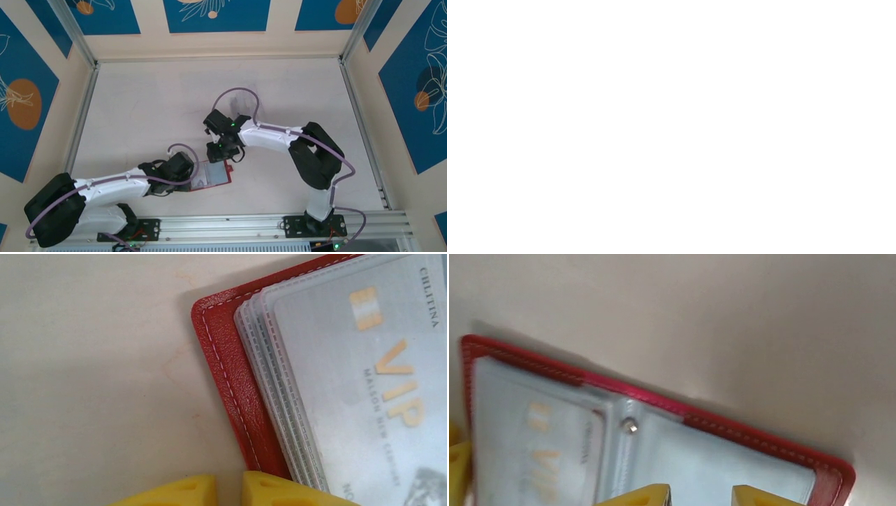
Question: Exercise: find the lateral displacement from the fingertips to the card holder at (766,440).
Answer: Right 22 millimeters.

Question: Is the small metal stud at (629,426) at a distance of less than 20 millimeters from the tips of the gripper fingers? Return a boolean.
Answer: False

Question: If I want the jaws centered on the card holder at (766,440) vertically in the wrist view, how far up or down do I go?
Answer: Up 3 millimeters.

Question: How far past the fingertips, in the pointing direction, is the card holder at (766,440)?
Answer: 23 millimeters.

